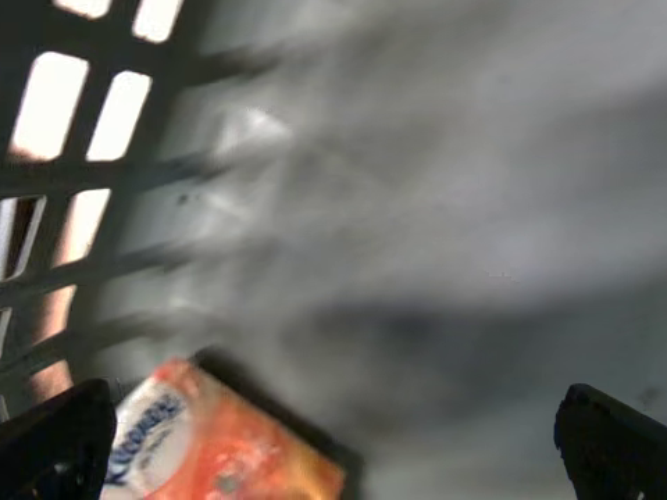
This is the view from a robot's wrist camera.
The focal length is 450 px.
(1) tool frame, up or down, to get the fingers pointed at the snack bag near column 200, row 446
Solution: down
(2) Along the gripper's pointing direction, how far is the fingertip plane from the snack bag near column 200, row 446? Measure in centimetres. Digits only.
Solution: 2.8
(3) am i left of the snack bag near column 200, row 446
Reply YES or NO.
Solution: NO
